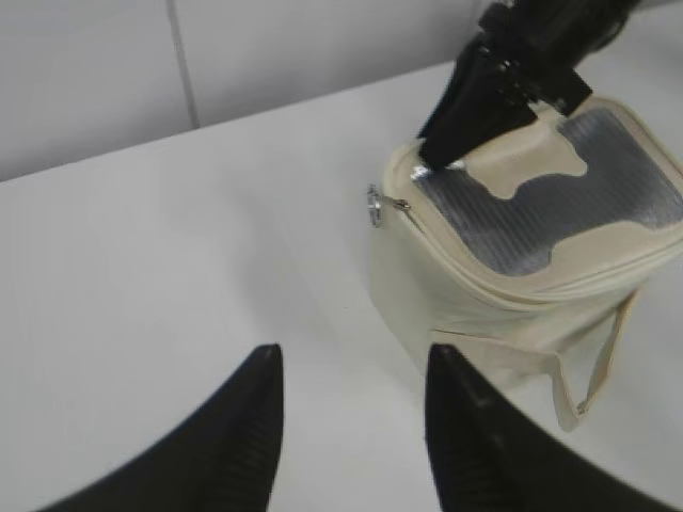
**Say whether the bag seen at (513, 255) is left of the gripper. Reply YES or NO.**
NO

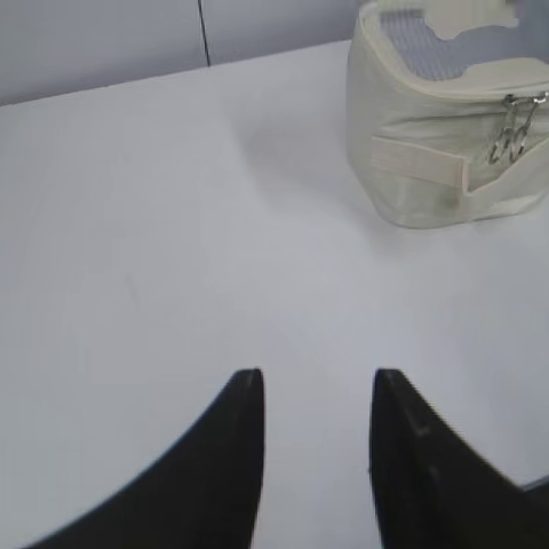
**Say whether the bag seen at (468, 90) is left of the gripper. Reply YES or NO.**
NO

